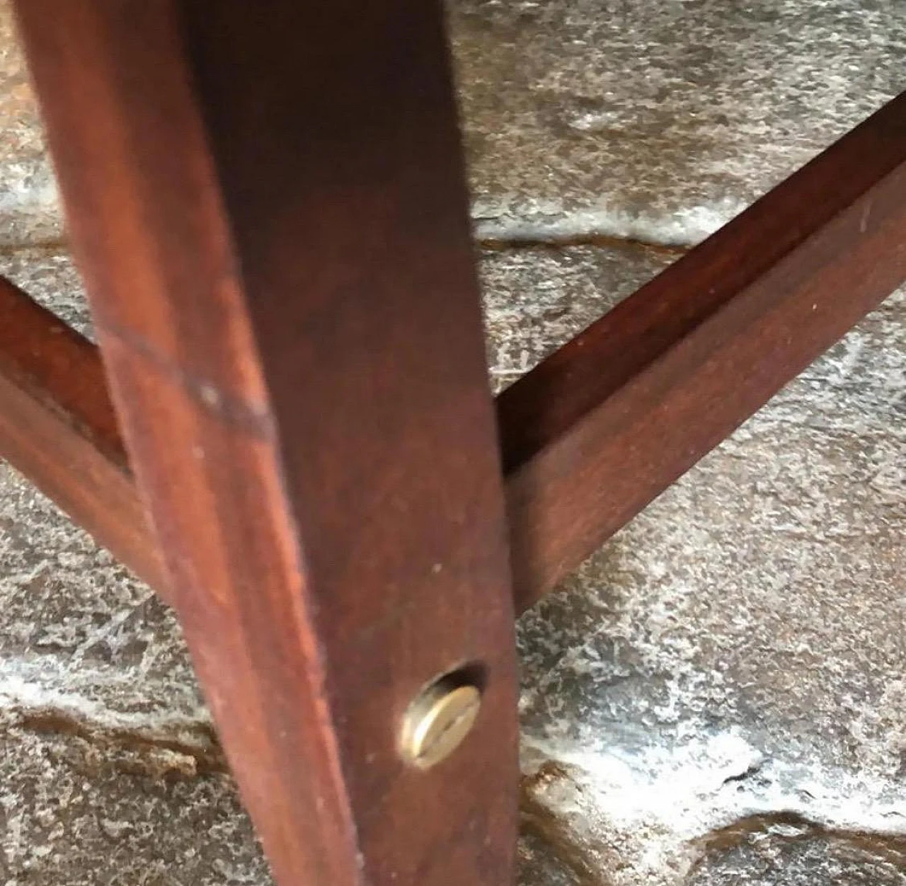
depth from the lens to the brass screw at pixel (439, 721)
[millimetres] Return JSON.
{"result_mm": 209}
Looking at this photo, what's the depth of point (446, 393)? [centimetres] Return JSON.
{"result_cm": 19.2}
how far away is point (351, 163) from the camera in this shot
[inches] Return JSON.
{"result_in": 6.9}
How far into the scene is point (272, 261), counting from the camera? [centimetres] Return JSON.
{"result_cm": 17.2}
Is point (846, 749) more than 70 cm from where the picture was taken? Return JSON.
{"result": false}
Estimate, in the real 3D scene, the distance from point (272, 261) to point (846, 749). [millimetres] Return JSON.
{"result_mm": 172}
